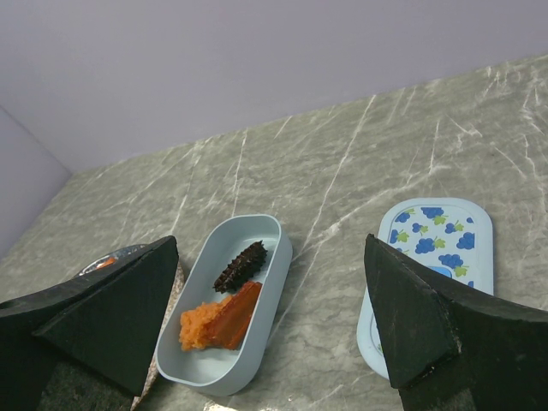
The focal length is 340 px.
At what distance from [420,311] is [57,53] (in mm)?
781

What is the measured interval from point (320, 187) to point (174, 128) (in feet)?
1.310

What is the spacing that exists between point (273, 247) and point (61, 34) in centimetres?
56.4

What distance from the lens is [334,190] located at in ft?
1.431

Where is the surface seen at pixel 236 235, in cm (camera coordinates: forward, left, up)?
(42.2, 5.5, -3.9)

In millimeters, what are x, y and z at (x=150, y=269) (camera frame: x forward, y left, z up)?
(120, 46, -23)

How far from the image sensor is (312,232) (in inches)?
15.83

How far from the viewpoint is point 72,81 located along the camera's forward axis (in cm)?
67.6

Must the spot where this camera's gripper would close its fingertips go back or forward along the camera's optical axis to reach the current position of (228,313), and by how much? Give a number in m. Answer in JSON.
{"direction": "forward", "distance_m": 0.181}

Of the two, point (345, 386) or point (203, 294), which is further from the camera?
point (203, 294)

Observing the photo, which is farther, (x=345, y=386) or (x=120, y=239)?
(x=120, y=239)

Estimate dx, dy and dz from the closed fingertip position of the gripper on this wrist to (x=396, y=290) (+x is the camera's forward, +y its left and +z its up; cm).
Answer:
(-4.3, -4.2, -0.9)

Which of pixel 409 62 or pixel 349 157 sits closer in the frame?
pixel 349 157

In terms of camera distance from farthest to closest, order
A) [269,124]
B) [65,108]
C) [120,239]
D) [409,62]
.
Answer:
[65,108], [269,124], [120,239], [409,62]

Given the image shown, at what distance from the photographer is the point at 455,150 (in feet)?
1.305

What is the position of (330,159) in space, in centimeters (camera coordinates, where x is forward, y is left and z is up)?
(48.0, -7.2, 6.3)

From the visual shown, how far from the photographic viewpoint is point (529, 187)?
326 millimetres

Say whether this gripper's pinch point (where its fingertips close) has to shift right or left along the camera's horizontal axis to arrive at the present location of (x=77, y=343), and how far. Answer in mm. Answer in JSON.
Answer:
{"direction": "left", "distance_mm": 42}

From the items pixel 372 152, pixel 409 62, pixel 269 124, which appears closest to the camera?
pixel 372 152

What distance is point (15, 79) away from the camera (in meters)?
0.704

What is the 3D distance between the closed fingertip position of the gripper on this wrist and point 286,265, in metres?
0.215

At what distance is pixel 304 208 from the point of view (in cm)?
43.6

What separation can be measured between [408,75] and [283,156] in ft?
0.746

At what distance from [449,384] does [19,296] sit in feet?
2.344

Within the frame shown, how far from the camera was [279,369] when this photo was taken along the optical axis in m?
0.307

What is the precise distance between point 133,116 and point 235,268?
0.495 metres

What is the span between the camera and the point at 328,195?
0.432 metres
